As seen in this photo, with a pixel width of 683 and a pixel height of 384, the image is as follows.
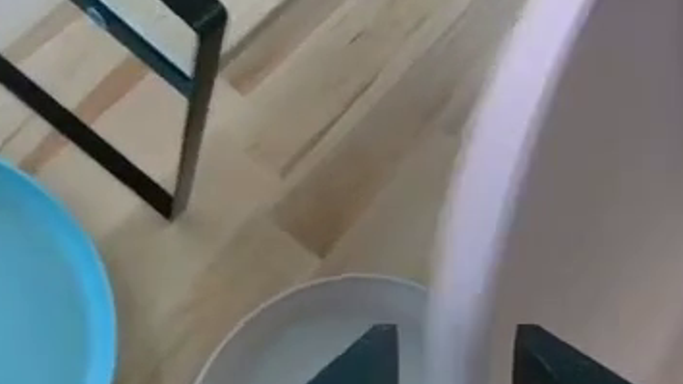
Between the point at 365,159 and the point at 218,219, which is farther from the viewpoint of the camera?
the point at 365,159

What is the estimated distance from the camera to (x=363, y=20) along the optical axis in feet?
1.325

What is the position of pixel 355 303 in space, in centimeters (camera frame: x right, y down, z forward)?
(0.8, 6.2, 34.2)

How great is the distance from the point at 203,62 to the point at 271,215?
16.9 centimetres

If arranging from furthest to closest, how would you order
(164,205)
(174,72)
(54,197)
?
(164,205) > (54,197) > (174,72)

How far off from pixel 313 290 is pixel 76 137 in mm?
141

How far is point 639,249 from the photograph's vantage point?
0.218 meters

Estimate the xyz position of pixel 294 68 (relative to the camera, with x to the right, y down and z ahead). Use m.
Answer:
(-0.026, -0.071, 0.378)

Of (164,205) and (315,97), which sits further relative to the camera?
(315,97)

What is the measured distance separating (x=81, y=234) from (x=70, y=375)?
64 millimetres

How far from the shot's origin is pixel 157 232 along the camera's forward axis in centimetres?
32.6

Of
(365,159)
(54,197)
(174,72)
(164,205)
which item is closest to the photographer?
(174,72)

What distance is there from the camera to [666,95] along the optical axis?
203mm

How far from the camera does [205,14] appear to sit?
168mm

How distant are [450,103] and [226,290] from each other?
0.185m

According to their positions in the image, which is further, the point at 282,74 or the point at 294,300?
the point at 282,74

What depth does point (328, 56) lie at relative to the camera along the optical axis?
0.388 meters

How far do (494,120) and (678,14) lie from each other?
0.103 metres

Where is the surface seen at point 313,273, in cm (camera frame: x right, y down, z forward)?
(-1.5, 4.5, 34.3)

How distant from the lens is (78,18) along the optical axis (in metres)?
0.350

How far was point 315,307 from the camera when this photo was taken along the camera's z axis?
0.335 m

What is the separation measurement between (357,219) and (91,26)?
17.3cm

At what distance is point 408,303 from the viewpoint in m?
0.350
